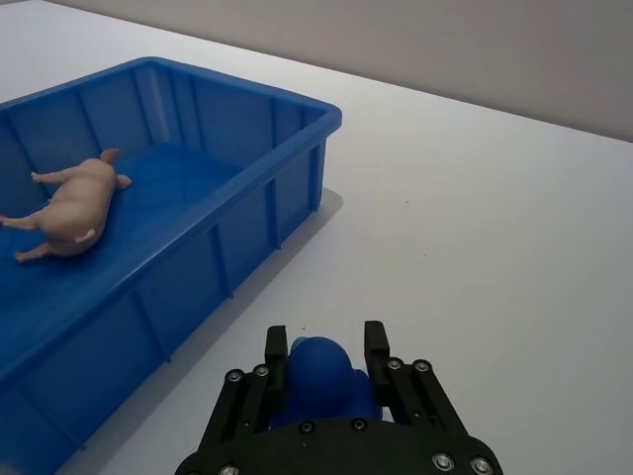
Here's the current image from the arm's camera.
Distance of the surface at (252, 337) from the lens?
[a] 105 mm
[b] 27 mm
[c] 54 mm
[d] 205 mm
d
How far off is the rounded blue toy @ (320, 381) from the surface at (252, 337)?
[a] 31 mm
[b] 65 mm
b
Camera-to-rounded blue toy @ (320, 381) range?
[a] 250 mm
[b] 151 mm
b
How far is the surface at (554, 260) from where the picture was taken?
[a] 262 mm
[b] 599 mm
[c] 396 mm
a
